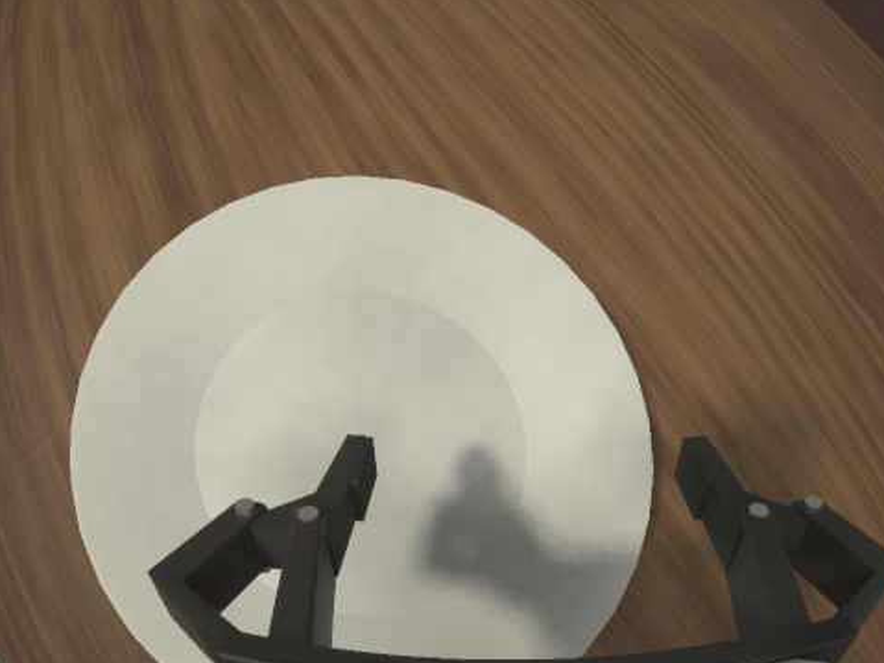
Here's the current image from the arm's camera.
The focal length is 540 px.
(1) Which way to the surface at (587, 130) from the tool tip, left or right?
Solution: right
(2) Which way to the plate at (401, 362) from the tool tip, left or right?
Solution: left
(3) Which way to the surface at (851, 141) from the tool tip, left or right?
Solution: right
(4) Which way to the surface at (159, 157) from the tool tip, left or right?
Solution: left
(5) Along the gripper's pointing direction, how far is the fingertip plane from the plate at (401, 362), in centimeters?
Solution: Looks like 6.9 centimeters.
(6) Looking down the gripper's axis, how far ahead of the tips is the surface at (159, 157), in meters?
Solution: About 0.115 meters.
